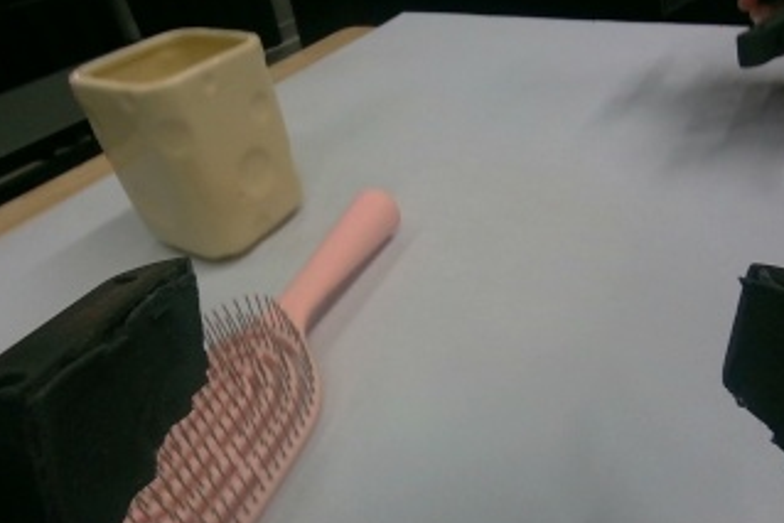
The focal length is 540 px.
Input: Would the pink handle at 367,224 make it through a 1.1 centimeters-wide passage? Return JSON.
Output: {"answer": false}
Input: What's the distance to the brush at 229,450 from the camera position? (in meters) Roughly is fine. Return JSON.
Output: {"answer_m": 0.21}
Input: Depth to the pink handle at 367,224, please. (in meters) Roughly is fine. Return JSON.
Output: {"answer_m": 0.30}
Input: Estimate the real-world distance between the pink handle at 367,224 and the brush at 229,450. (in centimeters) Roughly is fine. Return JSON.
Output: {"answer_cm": 14}
